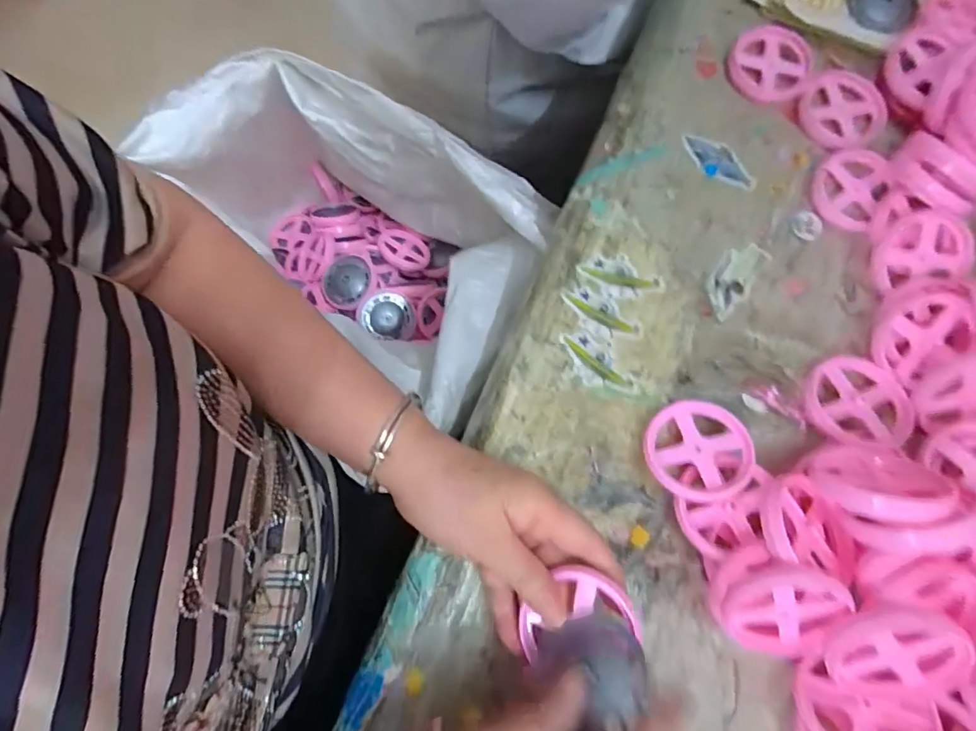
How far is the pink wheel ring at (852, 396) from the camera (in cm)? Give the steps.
Edges: (803, 409), (914, 409)
Actual span ≈ 7.2 cm
Span in the image = 914 - 803 = 111 px
Focal length ≈ 500 px
Depth = focal length × actual span / span in the image = 500 × 7.2 / 111 = 32.4 cm
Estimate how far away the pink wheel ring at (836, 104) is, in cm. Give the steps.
Edges: (795, 110), (888, 110)
Actual span ≈ 7.2 cm
Span in the image = 888 - 795 = 93 px
Depth = focal length × actual span / span in the image = 500 × 7.2 / 93 = 38.7 cm
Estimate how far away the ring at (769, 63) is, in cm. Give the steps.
Edges: (725, 63), (812, 63)
Actual span ≈ 6.9 cm
Span in the image = 812 - 725 = 87 px
Depth = focal length × actual span / span in the image = 500 × 6.9 / 87 = 39.7 cm
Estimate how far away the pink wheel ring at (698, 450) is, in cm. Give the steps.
Edges: (642, 451), (754, 451)
Actual span ≈ 7.1 cm
Span in the image = 754 - 642 = 112 px
Depth = focal length × actual span / span in the image = 500 × 7.1 / 112 = 31.7 cm
